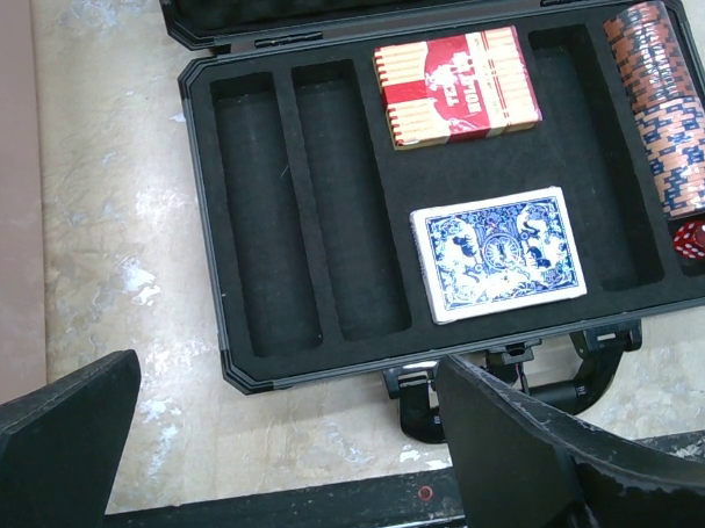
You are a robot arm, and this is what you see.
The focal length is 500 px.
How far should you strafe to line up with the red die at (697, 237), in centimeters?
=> right by 24.6
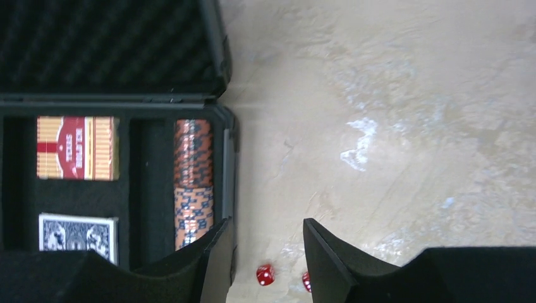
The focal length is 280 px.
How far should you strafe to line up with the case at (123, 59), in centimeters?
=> left by 14.4
